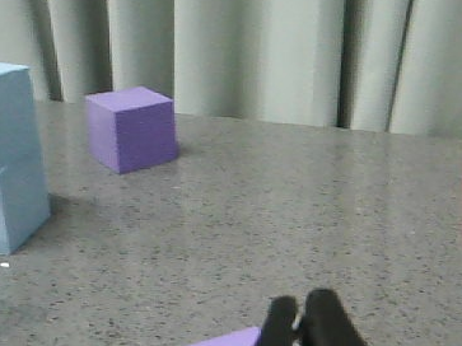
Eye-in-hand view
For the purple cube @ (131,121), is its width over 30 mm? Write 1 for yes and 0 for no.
1

